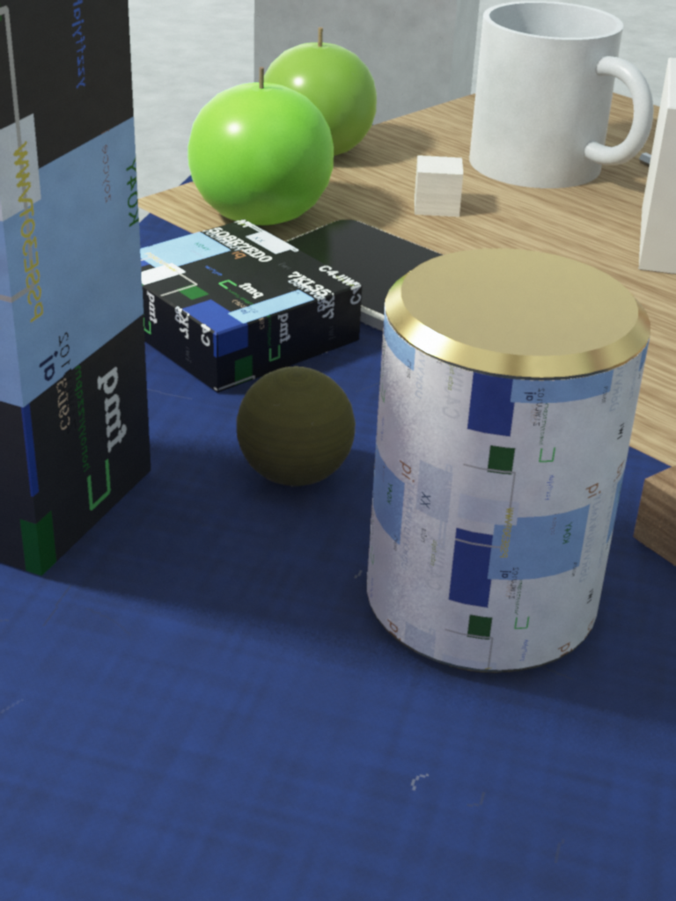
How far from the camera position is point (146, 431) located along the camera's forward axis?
18.46 inches

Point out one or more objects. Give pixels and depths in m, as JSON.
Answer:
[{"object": "mug", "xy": [552, 95], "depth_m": 0.698}, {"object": "cube", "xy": [438, 186], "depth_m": 0.680}]

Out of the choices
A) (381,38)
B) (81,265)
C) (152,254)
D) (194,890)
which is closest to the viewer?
(194,890)

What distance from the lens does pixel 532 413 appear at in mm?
342

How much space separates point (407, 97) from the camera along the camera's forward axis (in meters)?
2.64

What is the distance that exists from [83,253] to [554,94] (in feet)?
1.24

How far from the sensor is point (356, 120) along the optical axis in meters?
0.72

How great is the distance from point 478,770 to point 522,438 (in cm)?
9.4

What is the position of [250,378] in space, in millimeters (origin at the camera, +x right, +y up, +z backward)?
(-36, 29, -537)

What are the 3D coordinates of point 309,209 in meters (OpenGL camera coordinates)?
(-0.015, 0.127, -0.689)

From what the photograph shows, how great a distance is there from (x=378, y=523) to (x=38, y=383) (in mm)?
111

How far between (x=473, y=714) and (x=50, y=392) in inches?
6.34

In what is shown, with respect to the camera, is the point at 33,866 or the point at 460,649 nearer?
the point at 33,866

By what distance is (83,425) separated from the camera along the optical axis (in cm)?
42.7

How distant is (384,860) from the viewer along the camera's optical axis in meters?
0.34

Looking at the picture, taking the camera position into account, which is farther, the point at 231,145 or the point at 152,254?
the point at 231,145

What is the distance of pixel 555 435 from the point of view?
1.139 ft

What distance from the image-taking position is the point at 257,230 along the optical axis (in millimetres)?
597
